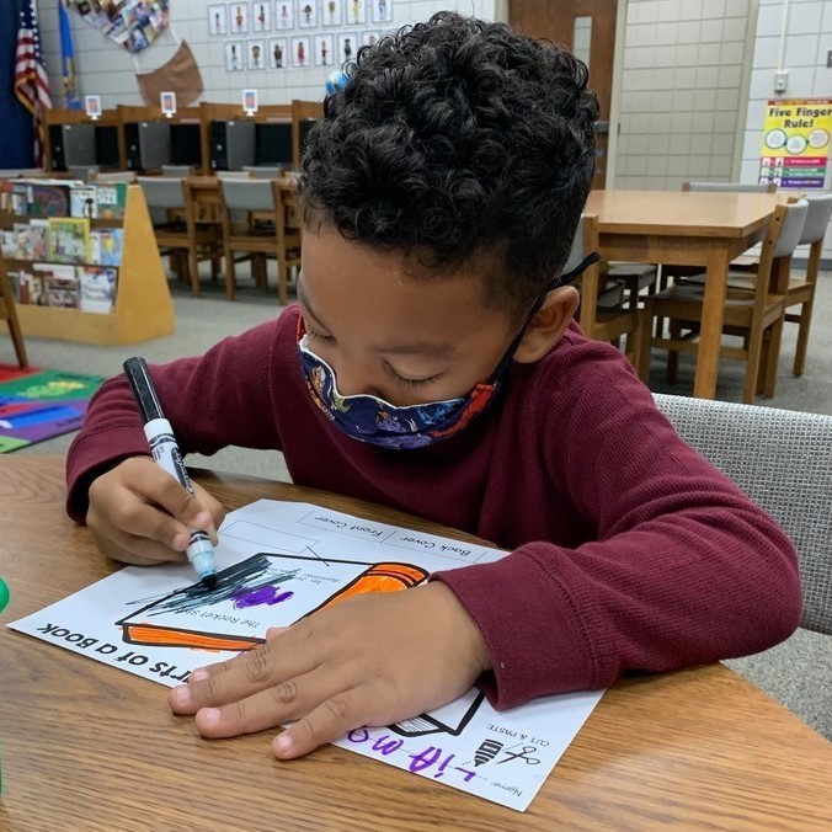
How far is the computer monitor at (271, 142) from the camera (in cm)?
589.8
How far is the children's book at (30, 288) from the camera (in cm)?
391.8
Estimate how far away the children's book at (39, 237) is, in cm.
377.1
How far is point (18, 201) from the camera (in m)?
3.775
